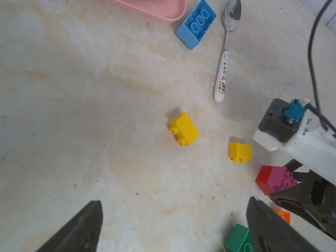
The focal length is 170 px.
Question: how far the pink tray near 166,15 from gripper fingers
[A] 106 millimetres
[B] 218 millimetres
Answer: [B]

